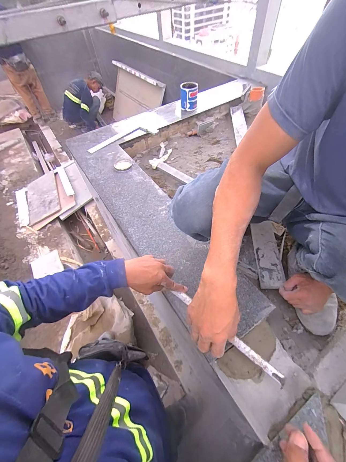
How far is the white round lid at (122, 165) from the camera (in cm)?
95.3
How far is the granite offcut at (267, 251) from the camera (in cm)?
72.0
